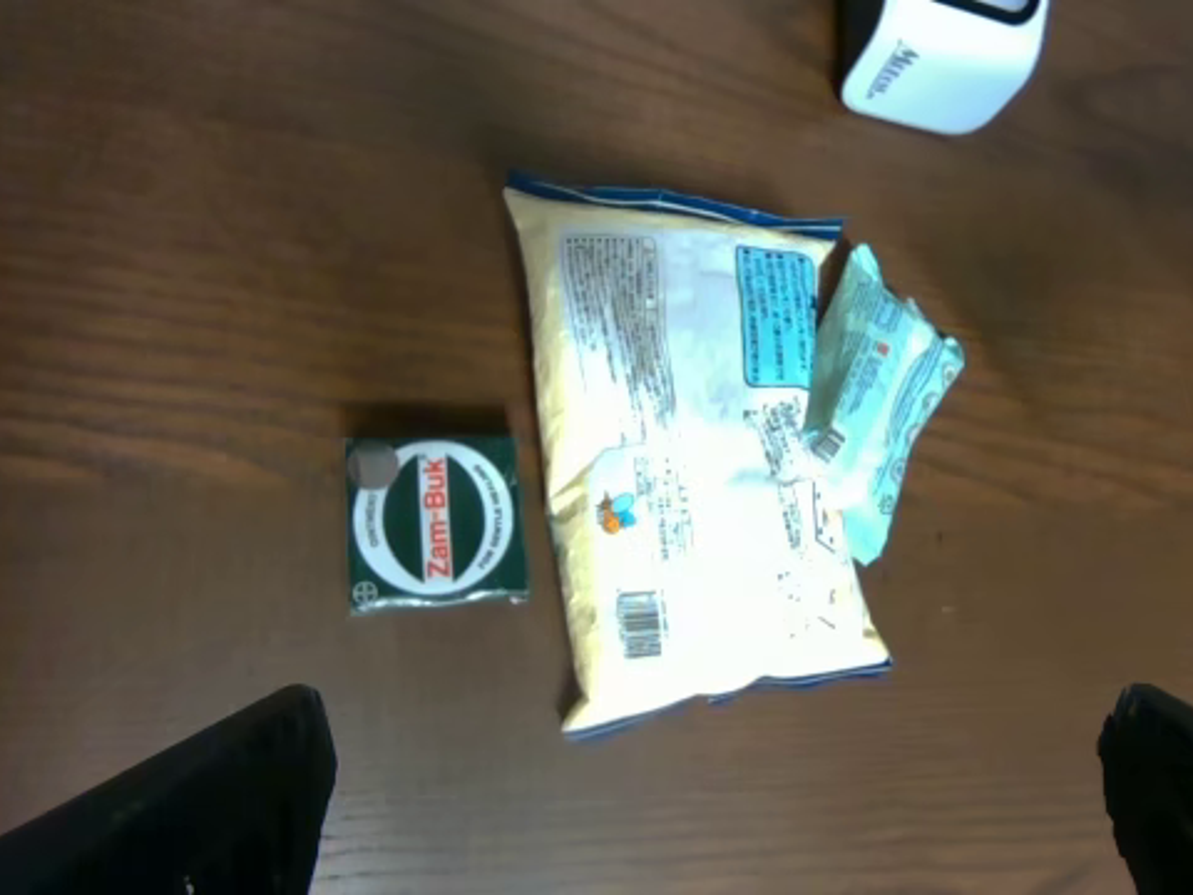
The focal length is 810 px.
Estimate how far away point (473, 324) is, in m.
0.334
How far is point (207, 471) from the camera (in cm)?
29.2
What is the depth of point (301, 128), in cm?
32.3
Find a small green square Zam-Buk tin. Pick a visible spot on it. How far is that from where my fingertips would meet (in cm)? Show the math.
Where the fingertips would meet: at (702, 734), depth ≈ 9.5 cm
Small green square Zam-Buk tin: at (436, 488), depth ≈ 29.4 cm
Ahead = object depth − fingertip depth = 29.4 − 9.5 = 19.9 cm
Right of the fingertips ≈ -9.9 cm
Down from the fingertips ≈ -1.9 cm
Distance = √(ahead² + right² + down²) = √(19.9² + (-9.9)² + (-1.9)²) = 22.3 cm
